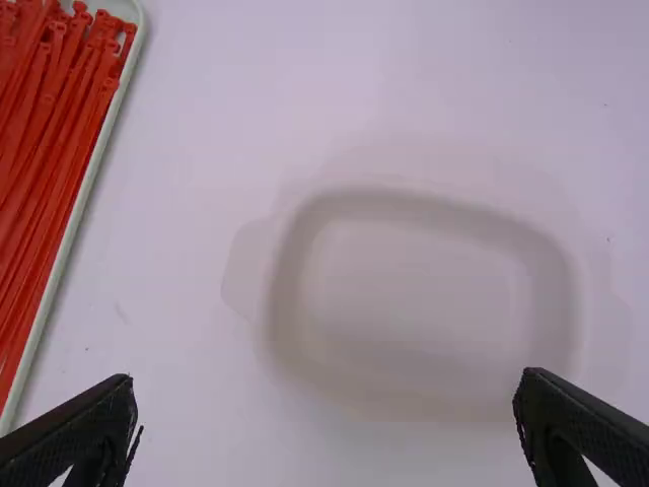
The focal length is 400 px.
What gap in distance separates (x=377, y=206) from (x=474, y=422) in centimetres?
15.4

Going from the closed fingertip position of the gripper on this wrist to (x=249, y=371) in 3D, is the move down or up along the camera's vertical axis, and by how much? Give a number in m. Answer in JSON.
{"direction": "down", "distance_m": 0.048}

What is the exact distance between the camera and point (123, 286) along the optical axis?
0.931 ft

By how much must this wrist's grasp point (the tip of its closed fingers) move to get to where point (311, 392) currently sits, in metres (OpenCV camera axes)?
(-0.010, 0.060, 0.168)

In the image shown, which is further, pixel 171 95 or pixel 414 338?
pixel 171 95

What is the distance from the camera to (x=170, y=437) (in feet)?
0.856

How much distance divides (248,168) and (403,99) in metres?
0.130

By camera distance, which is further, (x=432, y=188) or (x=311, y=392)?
(x=432, y=188)

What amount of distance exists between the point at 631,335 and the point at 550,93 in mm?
184

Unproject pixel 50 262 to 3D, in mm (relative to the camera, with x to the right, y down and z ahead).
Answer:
(-198, 10, 283)

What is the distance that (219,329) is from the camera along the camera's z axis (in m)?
0.275

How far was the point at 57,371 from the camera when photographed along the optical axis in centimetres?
27.3

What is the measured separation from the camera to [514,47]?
31.3 cm

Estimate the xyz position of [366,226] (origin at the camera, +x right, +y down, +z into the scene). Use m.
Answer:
(0.029, -0.015, 0.282)

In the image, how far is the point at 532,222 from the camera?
275 mm

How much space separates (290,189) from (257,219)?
0.033 metres

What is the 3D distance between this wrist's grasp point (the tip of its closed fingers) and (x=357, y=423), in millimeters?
182

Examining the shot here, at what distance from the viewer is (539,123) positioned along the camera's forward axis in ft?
0.978

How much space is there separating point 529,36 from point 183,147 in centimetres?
28.8

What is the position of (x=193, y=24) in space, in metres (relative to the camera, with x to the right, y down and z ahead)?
(-0.110, -0.186, 0.328)

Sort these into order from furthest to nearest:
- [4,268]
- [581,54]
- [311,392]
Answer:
[581,54], [4,268], [311,392]

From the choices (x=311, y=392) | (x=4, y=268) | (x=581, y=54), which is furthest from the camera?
(x=581, y=54)

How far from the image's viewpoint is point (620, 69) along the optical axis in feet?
1.001

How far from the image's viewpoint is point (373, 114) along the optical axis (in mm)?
305

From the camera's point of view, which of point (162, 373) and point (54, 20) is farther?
point (54, 20)

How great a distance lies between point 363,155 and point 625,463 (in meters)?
0.258

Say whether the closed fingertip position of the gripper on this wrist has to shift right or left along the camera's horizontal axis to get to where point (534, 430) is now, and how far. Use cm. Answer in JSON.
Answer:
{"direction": "right", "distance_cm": 4.6}
